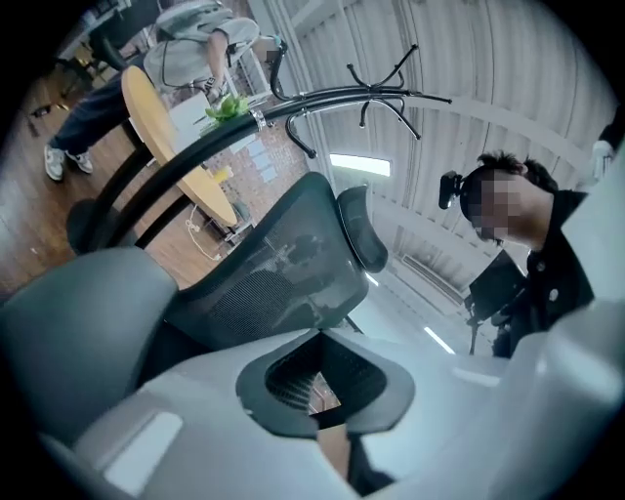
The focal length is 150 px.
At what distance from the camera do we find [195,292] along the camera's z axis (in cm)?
23.8

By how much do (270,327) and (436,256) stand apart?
285.8cm

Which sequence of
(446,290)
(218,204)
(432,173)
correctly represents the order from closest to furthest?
(218,204), (432,173), (446,290)

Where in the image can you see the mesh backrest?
(284, 270)

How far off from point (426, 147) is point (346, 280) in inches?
81.82

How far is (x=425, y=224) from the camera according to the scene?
6.514 feet

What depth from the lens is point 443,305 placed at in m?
2.088

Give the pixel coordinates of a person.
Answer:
(186, 38)

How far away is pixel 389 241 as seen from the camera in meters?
3.072

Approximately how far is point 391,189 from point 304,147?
2.528 metres

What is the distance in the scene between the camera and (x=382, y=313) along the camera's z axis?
356.1 centimetres

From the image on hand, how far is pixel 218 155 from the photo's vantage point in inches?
75.61

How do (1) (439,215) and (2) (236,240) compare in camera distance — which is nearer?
(1) (439,215)

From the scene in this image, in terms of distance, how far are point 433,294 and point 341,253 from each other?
278.4cm

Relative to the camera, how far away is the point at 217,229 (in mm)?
2385

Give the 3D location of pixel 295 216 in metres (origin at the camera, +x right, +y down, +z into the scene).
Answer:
(-0.050, -0.088, 0.350)

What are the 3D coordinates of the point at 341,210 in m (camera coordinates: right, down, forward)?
(0.075, -0.125, 0.427)

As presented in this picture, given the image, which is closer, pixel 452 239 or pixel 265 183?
pixel 452 239

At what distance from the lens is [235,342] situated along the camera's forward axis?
30.8cm
